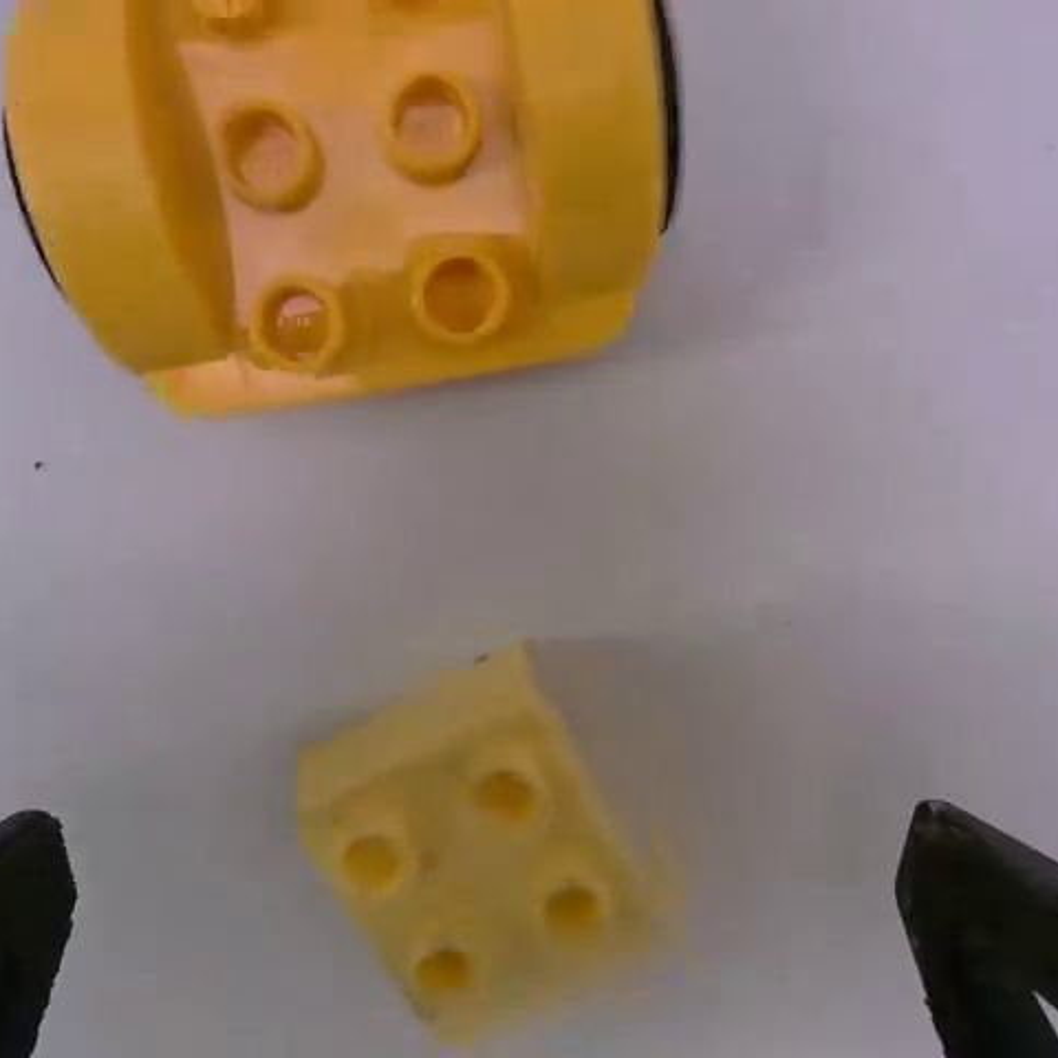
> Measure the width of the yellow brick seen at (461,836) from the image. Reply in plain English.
About 3.1 cm across.
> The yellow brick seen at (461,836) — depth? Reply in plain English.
Looks like 10.0 cm.
